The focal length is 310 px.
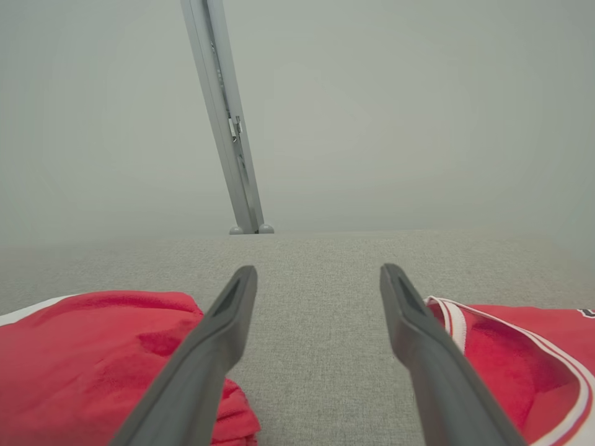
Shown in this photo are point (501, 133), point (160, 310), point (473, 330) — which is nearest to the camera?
point (473, 330)

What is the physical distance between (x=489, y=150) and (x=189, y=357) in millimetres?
713

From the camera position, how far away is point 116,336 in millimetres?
210

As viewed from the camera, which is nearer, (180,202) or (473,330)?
(473,330)

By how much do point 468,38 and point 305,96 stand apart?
0.311 m

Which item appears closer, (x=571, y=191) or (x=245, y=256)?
(x=245, y=256)

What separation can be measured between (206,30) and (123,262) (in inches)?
18.57

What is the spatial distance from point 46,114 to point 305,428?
2.948 ft

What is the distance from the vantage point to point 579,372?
15.9 centimetres

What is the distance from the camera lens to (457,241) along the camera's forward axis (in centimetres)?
40.7

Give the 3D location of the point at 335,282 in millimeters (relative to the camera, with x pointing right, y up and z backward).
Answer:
(43, -68, -340)

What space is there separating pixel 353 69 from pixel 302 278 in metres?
0.450

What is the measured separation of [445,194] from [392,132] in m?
0.187

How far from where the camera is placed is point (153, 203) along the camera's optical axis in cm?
81.5

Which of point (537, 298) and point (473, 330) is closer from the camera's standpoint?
point (473, 330)

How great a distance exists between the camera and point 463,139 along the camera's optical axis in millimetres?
616

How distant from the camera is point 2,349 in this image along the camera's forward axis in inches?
9.94

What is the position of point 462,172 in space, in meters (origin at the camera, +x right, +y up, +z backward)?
(0.356, 0.109, -0.646)

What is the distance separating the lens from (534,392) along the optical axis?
0.178 meters

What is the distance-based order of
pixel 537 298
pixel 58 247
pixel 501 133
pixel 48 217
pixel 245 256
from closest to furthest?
pixel 537 298 → pixel 245 256 → pixel 58 247 → pixel 501 133 → pixel 48 217

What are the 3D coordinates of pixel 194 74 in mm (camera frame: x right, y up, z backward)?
(-209, 301, -655)

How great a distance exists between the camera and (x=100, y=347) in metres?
0.203

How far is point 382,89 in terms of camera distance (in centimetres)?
60.9
